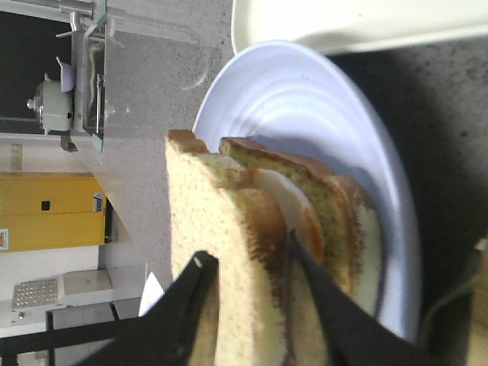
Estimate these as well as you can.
Operator: How far must the end effector move forward until its tips are level with the thick bread at x=229, y=219?
[A] 6.2cm
[B] 3.7cm
Robot: [B]
Operator: What left/right and up/down correction puts the thick bread at x=229, y=219 dead ahead of the jaws?
Robot: 0.8cm to the left; 0.1cm up
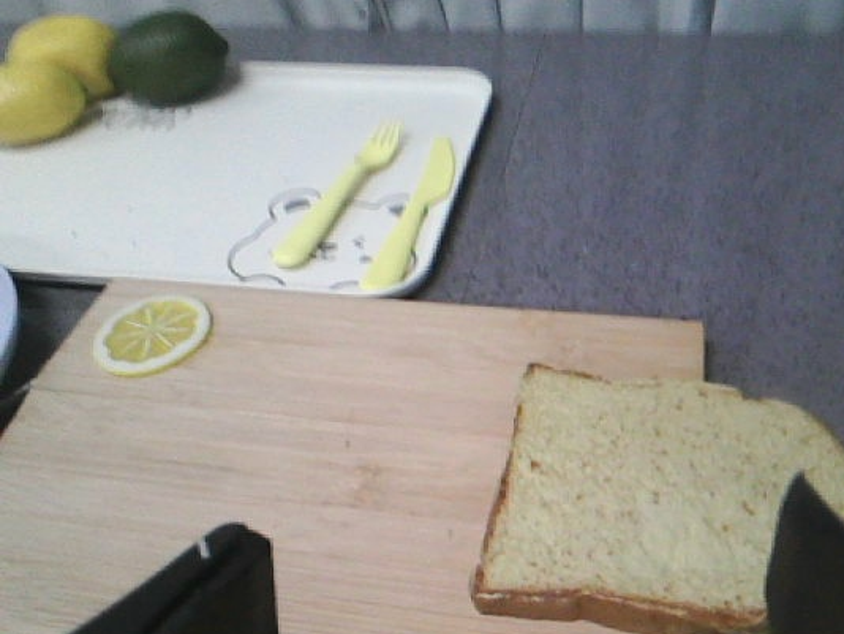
Operator: How far must the end effector move forward until its tips are level with the wooden cutting board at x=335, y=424?
[A] 12.9cm
[B] 23.1cm
[C] 4.0cm
[D] 7.2cm
Robot: [B]
